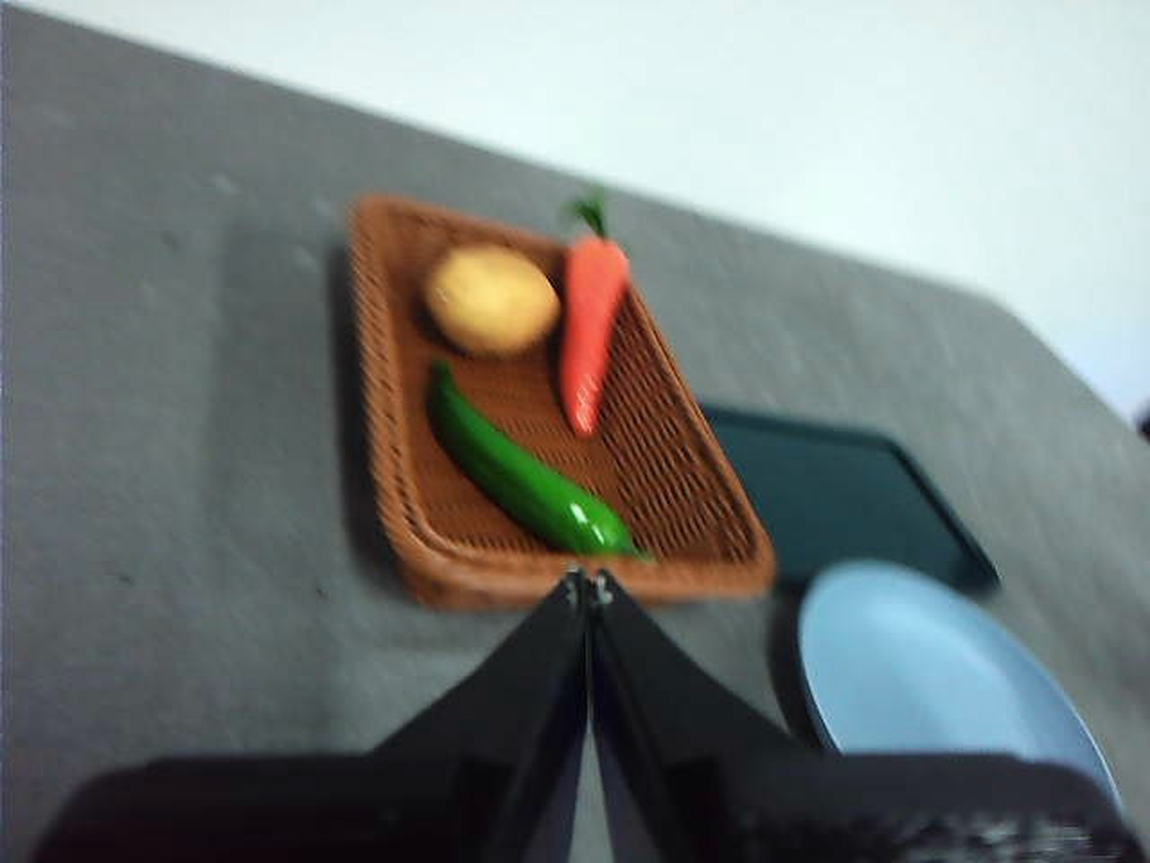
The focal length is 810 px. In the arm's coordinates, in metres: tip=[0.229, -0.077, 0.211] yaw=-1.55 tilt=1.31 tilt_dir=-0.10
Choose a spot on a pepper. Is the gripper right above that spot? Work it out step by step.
Pepper: at (521, 477)
Where the gripper would land: below the picture
Gap right in the picture ≈ 0.033 m
Gap up in the picture ≈ 0.213 m
Picture right, in the arm's axes = (cos(yaw), sin(yaw)) = (cos(-1.55), sin(-1.55)) = (0.021, -1.000)
Picture up, in the arm's axes = (-sin(yaw), cos(yaw)) = (1.000, 0.021)
Move = gap right · picture right + gap up · picture up = 0.033 · (0.021, -1.000) + 0.213 · (1.000, 0.021) = (0.214, -0.029) m
New position = tip + move = (0.229, -0.077) + (0.214, -0.029) = (0.443, -0.106) m
Length of the move = √(0.214² + (-0.029)²) = 0.216 m
Lined up (within 0.02 m)? 0.216 ≥ 0.02, so no
